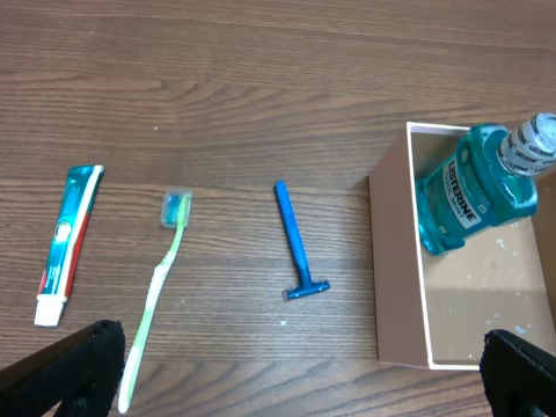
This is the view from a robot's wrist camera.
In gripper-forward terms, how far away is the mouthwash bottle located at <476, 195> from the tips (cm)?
17.3 cm
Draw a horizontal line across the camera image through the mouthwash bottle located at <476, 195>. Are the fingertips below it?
Yes
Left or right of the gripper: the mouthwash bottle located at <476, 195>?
Right
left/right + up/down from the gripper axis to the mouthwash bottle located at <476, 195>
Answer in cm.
Right 12.5 cm, then down 3.6 cm
